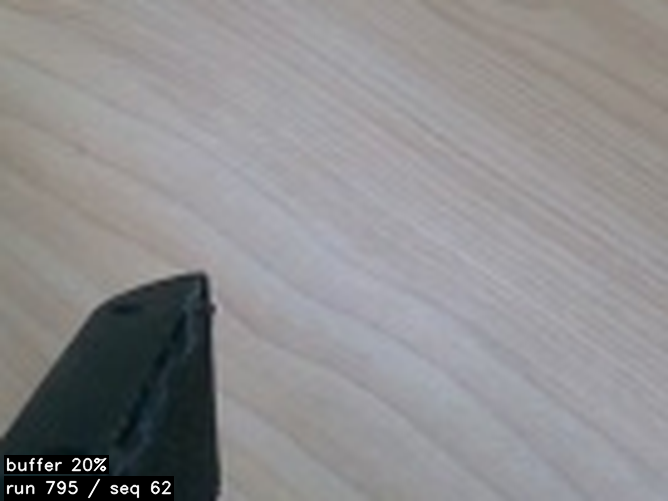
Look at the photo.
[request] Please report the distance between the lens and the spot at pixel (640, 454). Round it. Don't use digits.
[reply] twenty-two centimetres
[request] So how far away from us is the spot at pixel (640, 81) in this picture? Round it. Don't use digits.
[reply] twenty-eight centimetres
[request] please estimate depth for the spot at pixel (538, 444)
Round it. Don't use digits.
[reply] twenty-two centimetres
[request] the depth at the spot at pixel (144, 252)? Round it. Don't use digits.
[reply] twenty-five centimetres
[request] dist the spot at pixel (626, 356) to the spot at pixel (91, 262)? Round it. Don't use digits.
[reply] twelve centimetres
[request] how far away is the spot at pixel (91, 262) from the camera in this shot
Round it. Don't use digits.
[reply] twenty-five centimetres
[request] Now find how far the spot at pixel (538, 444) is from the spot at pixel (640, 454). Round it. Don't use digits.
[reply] two centimetres
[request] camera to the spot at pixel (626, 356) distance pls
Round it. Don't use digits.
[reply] twenty-three centimetres
